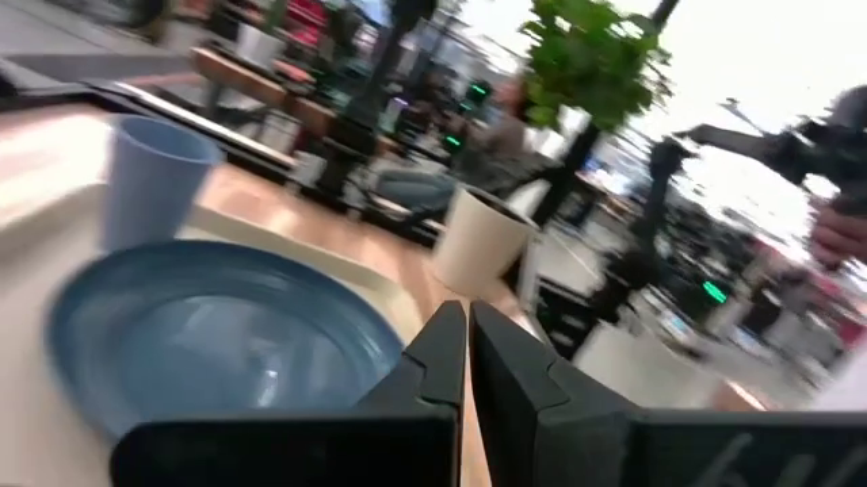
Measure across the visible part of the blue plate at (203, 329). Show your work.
Actual size ≈ 24.3 cm
Edges: (50, 353), (372, 309)
Apparent size = √((372 − 50)² + (353 − 309)²) = 325 px
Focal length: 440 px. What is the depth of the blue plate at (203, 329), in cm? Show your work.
Distance from the camera = focal length × actual size ÷ apparent size = 440 × 24.3 ÷ 325 = 32.9 cm
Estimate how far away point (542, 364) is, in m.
0.072
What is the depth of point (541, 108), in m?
0.628
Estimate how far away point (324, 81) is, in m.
1.983
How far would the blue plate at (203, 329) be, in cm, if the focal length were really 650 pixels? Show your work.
Distance from the camera = focal length × actual size ÷ apparent size = 650 × 24.3 ÷ 325 = 48.6 cm
